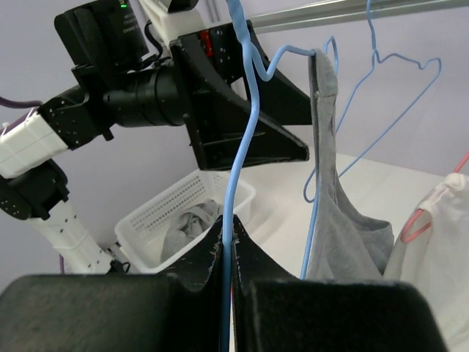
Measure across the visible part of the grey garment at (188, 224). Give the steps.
Physical size ≈ 18.3 cm
Edges: (163, 243), (217, 204)
Apparent size = sqrt((217 - 163)^2 + (243 - 204)^2) = 67 px
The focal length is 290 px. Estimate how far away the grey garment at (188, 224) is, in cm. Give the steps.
Distance from the camera = focal length * physical size / apparent size = 290 * 18.3 / 67 = 79.2 cm
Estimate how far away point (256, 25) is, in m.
0.52
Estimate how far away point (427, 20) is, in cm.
59.3
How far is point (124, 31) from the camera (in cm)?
24.3
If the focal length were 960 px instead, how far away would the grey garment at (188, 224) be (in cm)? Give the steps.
Distance from the camera = focal length * physical size / apparent size = 960 * 18.3 / 67 = 262.2 cm
